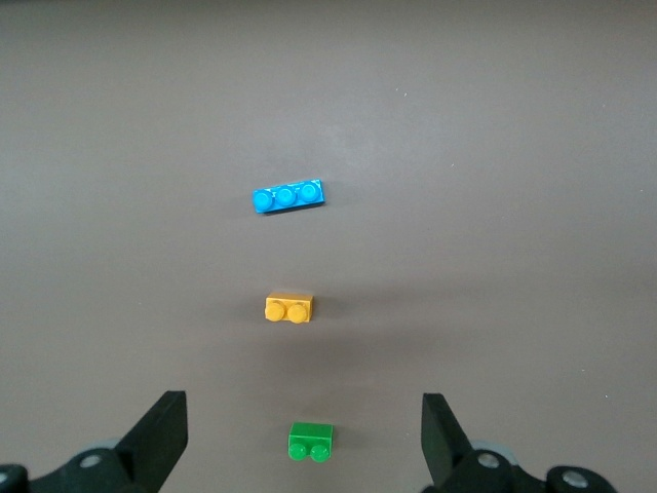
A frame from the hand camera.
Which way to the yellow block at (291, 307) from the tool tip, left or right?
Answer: left
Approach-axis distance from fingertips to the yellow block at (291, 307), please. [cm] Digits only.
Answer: 38.2
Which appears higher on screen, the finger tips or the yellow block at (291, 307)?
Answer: the yellow block at (291, 307)
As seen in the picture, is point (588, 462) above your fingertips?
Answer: no
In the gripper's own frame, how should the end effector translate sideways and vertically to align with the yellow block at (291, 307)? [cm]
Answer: left 4.6, down 4.9
